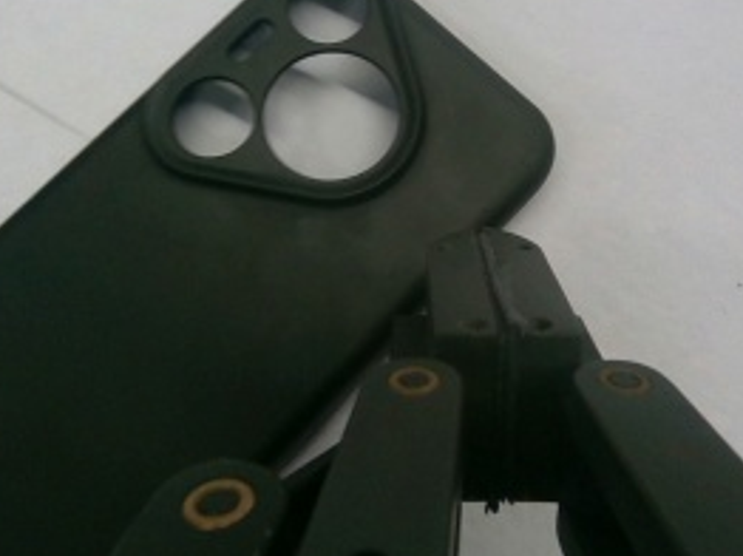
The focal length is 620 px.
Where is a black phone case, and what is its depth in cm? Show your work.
Pixel: (140, 341)
Opposite edges: (46, 187), (288, 450)
Size in pixels = sqrt((288 - 46)^2 + (450 - 187)^2) = 357 px
Real size ≈ 7.7 cm
Depth = focal length * real size / size in pixels = 620 * 7.7 / 357 = 13.4 cm
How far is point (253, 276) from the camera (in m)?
0.130
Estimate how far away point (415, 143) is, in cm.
13.4
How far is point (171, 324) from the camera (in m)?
0.128
